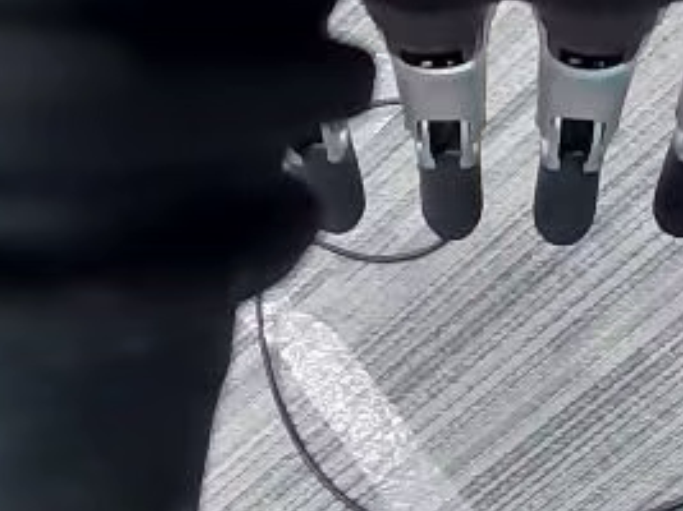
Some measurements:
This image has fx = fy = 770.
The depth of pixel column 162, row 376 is 2.5 in.
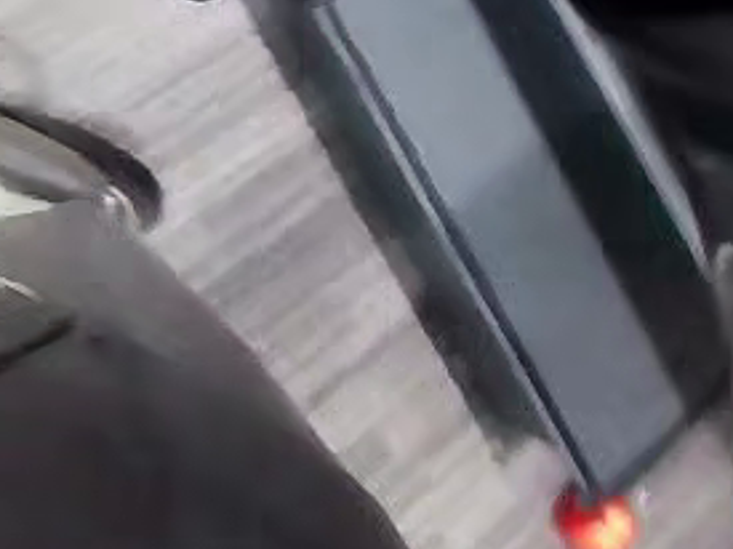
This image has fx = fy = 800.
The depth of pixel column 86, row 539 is 4.4 in.
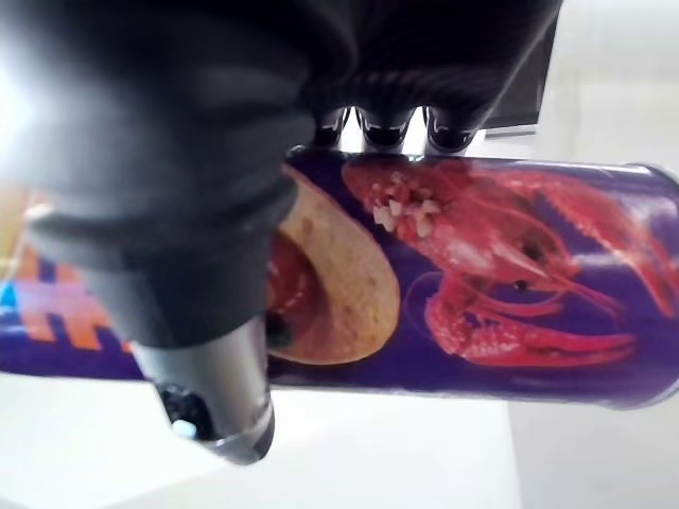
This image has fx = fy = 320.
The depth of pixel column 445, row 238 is 3.3 in.
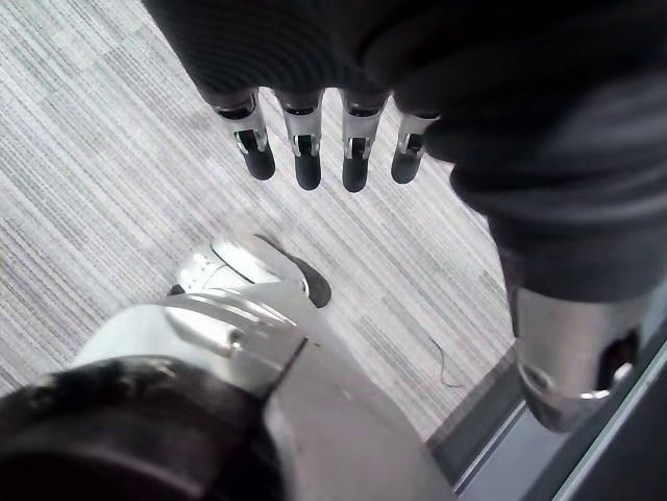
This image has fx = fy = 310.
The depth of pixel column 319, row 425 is 3.9 in.
